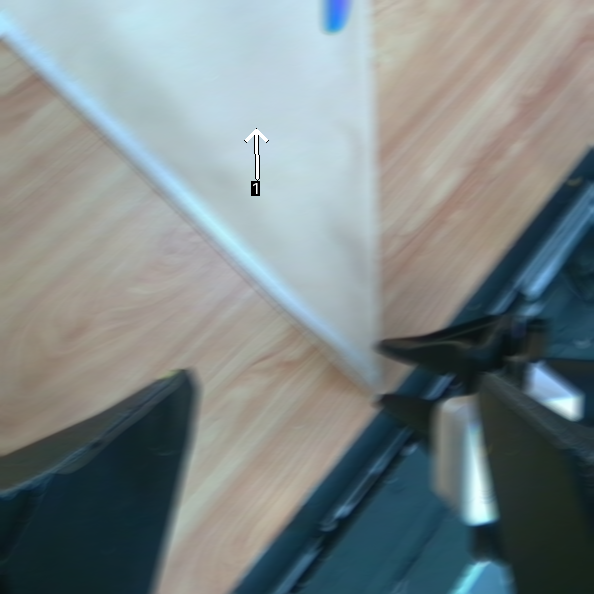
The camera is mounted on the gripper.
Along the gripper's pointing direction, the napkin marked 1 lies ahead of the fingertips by 21 cm.
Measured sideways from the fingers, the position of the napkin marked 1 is 5 cm to the left.
